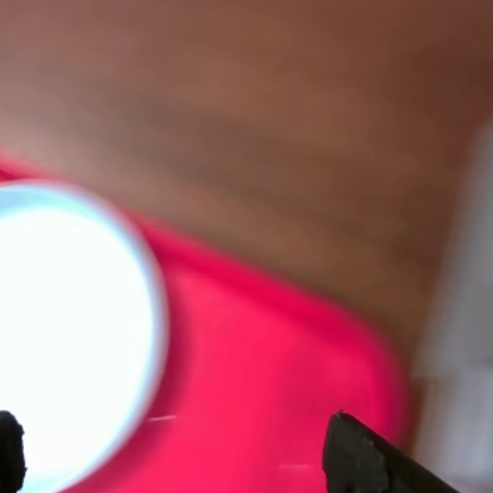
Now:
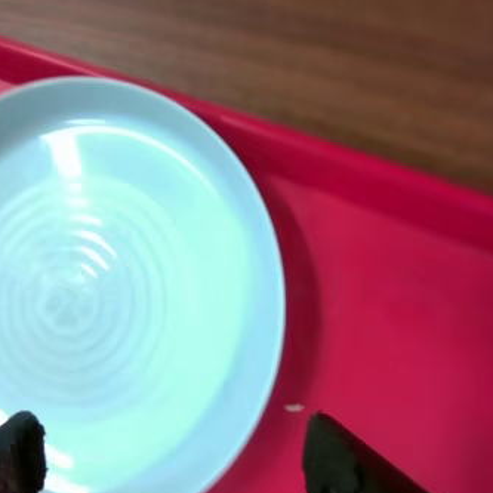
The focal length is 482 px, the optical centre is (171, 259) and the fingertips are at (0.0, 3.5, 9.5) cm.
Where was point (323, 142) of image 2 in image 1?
[202, 242]
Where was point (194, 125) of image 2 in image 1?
[122, 225]
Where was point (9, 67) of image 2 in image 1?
out of view
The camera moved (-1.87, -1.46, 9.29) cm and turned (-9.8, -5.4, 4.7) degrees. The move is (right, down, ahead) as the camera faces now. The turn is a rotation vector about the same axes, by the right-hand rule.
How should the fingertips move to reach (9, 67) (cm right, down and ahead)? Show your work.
Match in image 1: out of view, so can't triangulate
Depth by eye ≈ 22.5 cm
Right of the camera = (x - centre x) · depth / focal length = (9 - 171) · 22.5 / 482 = -7.6 cm
Down from the camera = (y - centre y) · depth / focal length = (67 - 259) · 22.5 / 482 = -9.0 cm
Offset = (right, down, depth) - fingertips = (-7.6, -9.0, 22.5) - (0.0, 3.5, 9.5) = (-7.6, -12.5, 13.0) cm
Is that point where the fingertips would close? no
